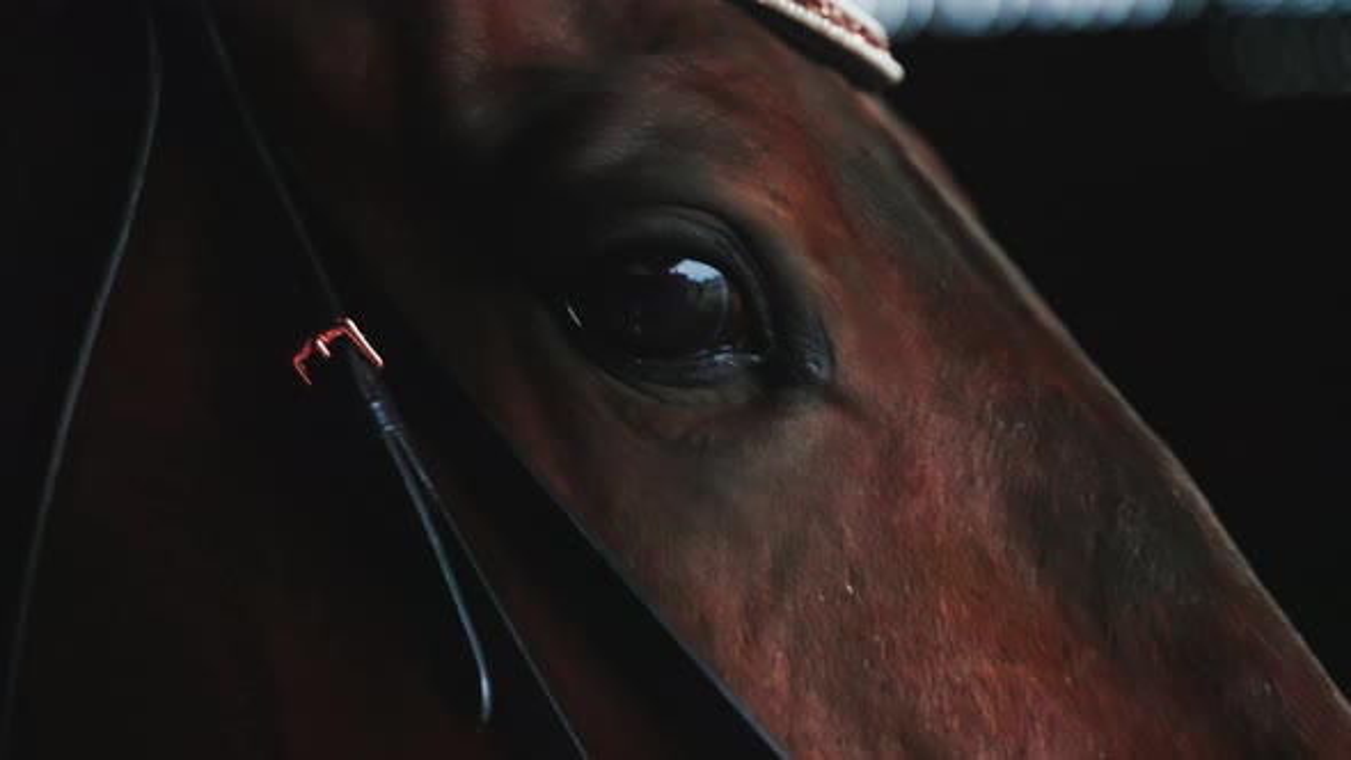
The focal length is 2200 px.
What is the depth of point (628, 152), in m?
0.48
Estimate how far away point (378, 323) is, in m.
0.48
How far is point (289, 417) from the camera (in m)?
0.48
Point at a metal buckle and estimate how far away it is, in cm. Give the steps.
Position in the image: (326, 351)
Edges: (291, 358), (369, 342)
Apparent size = sqrt((369 - 291)**2 + (358 - 342)**2) = 80 px
Real size ~ 1.7 cm
Depth = focal length * real size / apparent size = 2200 * 1.7 / 80 = 46.8 cm
